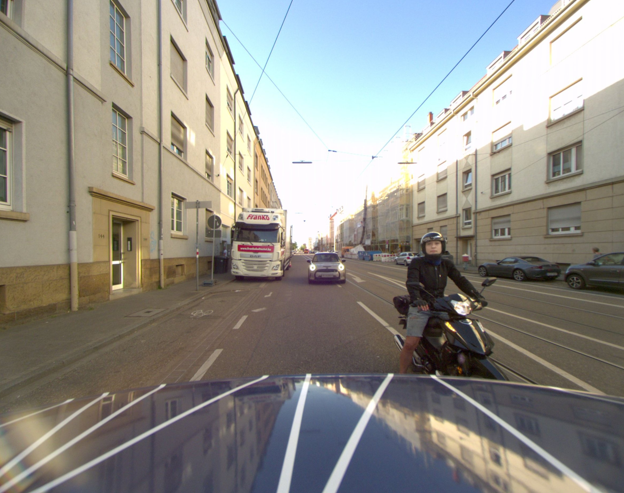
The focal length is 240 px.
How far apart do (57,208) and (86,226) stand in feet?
2.59

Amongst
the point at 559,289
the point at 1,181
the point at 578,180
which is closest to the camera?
the point at 1,181

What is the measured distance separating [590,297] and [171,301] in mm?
14341

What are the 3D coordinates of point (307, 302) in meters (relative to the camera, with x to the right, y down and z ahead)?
(-0.14, 1.80, 7.66)

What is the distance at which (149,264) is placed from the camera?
27.6 ft

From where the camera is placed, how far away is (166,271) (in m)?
9.50

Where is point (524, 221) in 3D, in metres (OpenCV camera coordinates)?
(13.86, -1.60, 16.06)

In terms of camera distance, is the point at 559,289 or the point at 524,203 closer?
the point at 559,289

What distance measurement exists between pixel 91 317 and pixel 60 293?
2.62 ft

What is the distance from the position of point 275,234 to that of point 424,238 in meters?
22.5

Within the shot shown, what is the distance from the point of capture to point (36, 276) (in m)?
4.75

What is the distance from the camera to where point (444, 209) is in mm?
25126

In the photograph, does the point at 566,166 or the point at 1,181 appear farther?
the point at 566,166

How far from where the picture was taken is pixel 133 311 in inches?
241

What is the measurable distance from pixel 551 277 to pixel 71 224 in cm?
1769

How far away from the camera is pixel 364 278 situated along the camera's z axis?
14061 mm

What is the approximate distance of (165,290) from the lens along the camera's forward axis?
9.35m

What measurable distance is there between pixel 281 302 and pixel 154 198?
6.07m

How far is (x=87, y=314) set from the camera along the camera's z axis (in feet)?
18.9

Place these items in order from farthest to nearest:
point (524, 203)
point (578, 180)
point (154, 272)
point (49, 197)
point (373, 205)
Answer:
point (373, 205) → point (524, 203) → point (578, 180) → point (154, 272) → point (49, 197)

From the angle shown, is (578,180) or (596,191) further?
(578,180)

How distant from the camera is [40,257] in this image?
4.87 m

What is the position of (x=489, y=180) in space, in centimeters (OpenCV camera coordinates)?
(1368, -510, 1909)
